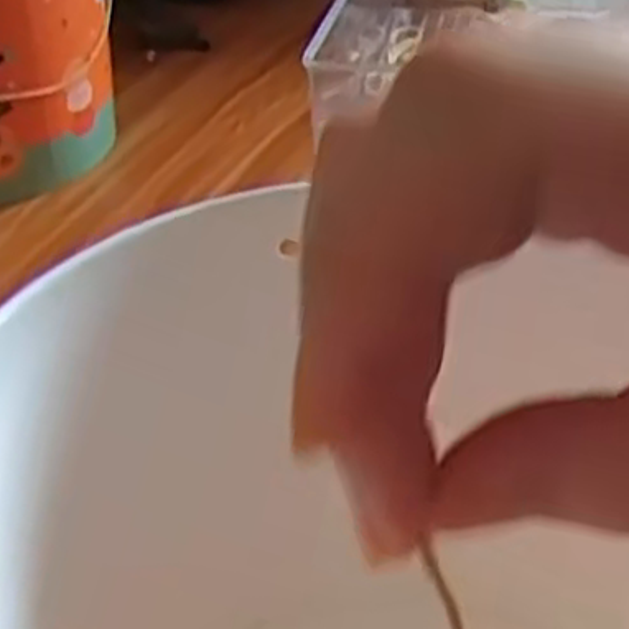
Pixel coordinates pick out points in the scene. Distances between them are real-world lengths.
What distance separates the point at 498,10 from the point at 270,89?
0.16m

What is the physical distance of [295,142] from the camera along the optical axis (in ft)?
1.91

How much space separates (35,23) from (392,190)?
42.8 centimetres

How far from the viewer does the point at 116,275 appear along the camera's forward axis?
260 mm

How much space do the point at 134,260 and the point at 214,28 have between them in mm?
526

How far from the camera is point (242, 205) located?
276mm

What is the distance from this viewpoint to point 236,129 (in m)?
0.60

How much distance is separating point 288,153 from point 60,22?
131mm

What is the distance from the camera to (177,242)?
10.58 inches

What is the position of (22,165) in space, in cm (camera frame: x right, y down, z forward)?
(-13.9, -7.1, 54.9)

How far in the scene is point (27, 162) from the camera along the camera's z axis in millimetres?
550

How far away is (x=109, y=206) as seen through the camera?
554 millimetres

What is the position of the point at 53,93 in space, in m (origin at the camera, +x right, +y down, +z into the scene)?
(-0.123, -0.104, 0.537)

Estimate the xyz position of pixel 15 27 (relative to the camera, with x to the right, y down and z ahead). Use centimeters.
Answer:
(-13.3, -12.8, 50.7)

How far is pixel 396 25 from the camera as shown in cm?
68.5

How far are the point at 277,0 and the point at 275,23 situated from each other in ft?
0.06

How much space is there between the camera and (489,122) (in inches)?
4.84
